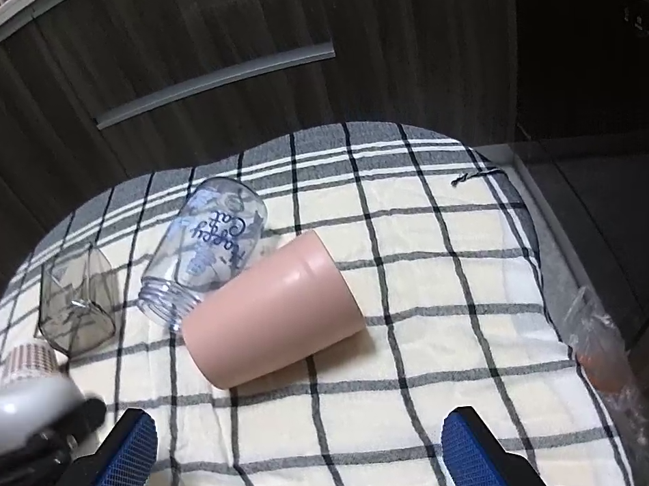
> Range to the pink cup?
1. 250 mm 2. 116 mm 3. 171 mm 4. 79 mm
1
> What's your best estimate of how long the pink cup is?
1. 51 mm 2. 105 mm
2
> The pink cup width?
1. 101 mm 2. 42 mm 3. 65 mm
3
